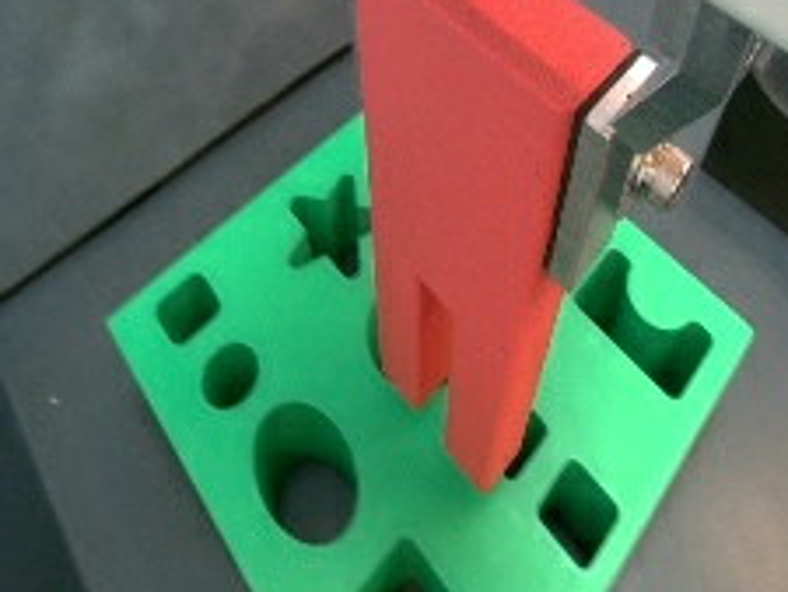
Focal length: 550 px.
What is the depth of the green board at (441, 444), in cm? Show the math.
Actual size ≈ 24.5 cm
Edge pixels: (161, 277), (628, 555)
Size in the image = √((628 − 161)² + (555 − 277)²) = 543 px
Depth = focal length × actual size / size in the image = 550 × 24.5 / 543 = 24.8 cm
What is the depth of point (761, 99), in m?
0.344
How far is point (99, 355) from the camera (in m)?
0.320
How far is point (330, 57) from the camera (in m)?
0.447
